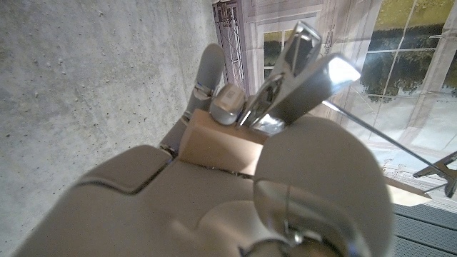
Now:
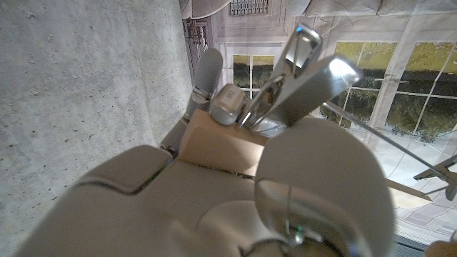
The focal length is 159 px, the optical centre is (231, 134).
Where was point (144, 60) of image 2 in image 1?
[181, 48]
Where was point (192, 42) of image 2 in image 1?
[223, 26]
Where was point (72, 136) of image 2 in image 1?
[132, 118]
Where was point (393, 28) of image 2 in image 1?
out of view
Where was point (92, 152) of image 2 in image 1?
[146, 133]
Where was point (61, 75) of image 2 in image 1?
[122, 64]
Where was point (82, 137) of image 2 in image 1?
[139, 119]
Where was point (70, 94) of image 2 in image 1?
[129, 81]
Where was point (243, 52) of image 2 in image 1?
[275, 29]
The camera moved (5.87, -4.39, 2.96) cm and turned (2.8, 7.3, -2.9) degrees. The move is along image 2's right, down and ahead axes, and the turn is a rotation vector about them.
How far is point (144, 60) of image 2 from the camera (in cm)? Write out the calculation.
Match in image 1: (181, 48)
Lens distortion: small, but non-square pixels can throw off triangulation
Depth ≈ 59.1 cm
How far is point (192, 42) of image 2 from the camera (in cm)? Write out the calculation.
Match in image 1: (223, 26)
Lens distortion: small, but non-square pixels can throw off triangulation
Depth ≈ 64.7 cm
